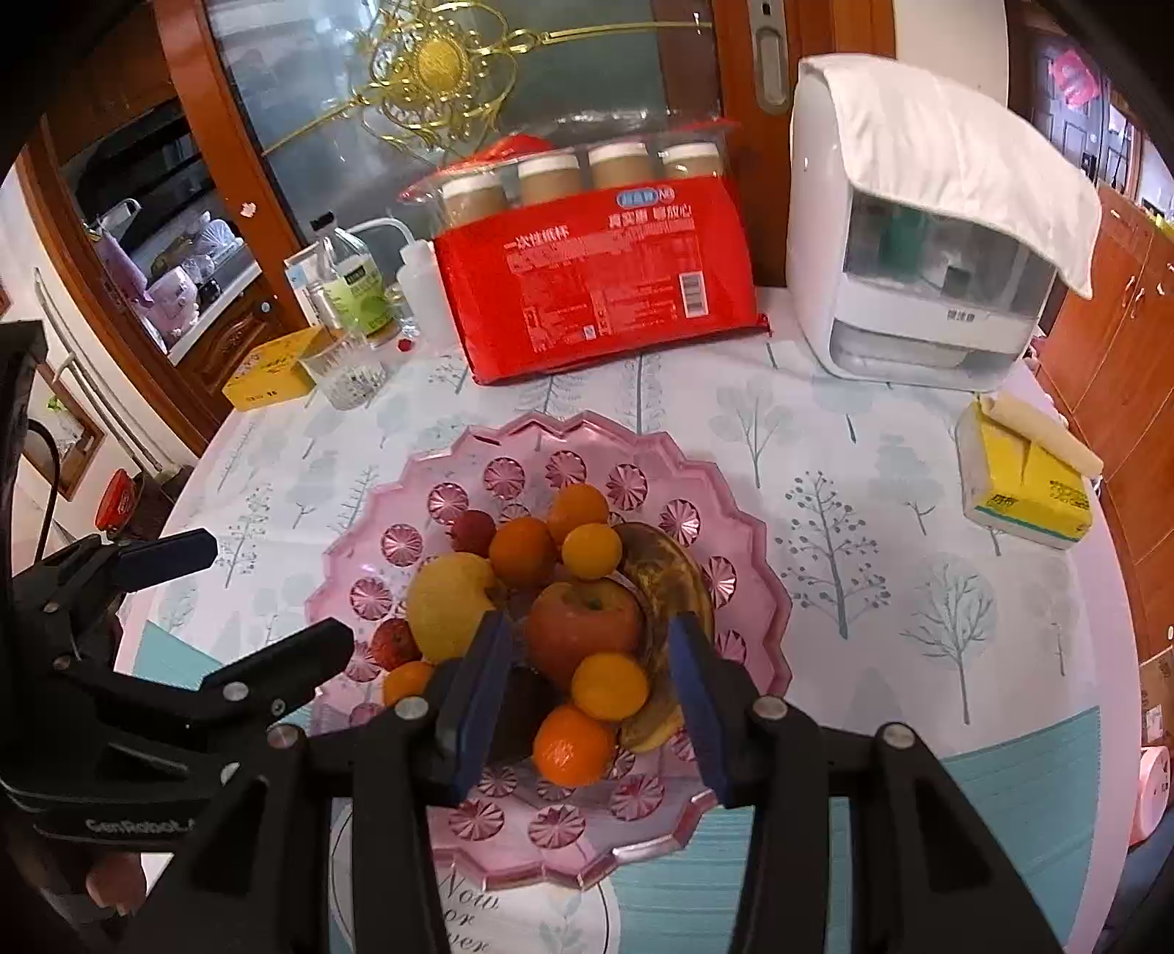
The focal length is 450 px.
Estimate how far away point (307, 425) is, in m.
0.456
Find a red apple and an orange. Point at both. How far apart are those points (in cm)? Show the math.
Red apple: pixel (580, 617), depth ≈ 22.3 cm
Orange: pixel (572, 746), depth ≈ 18.6 cm
Difference across the image ≈ 5.5 cm
Depth difference = 22.3 - 18.6 = 3.7 cm
Distance = √(difference across the image² + depth difference²) = √(5.5² + 3.7²) = 6.6 cm
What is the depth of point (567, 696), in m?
0.223
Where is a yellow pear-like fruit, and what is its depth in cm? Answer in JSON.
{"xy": [446, 594], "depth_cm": 23.1}
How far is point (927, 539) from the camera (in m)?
0.263
